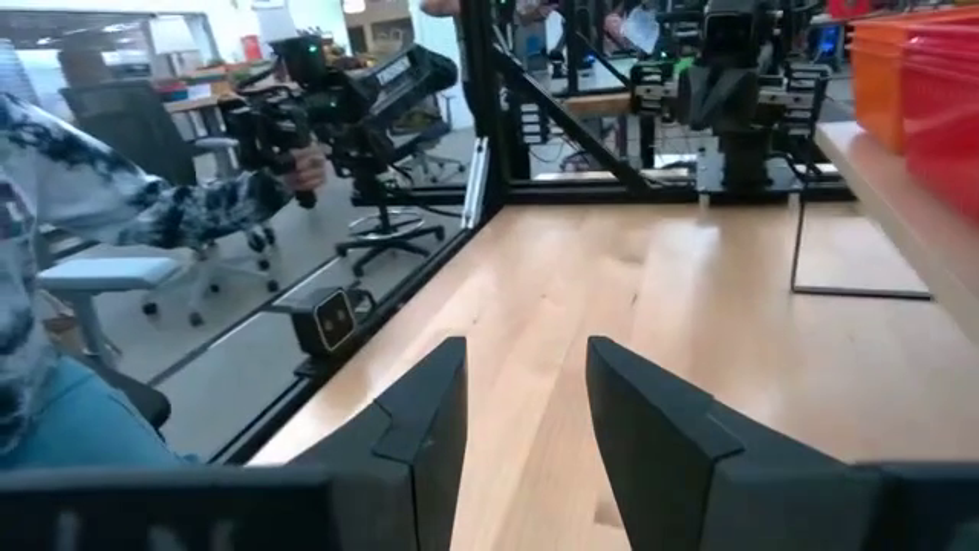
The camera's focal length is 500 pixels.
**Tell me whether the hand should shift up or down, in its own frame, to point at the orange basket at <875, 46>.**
Up.

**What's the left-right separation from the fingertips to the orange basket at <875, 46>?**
22.0 cm right.

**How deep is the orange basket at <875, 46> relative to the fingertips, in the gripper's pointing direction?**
Around 22.7 cm.

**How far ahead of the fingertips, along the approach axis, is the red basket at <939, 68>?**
Around 12.9 cm.

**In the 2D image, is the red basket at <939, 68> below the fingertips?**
No.

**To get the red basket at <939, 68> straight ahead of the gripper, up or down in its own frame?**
Up.

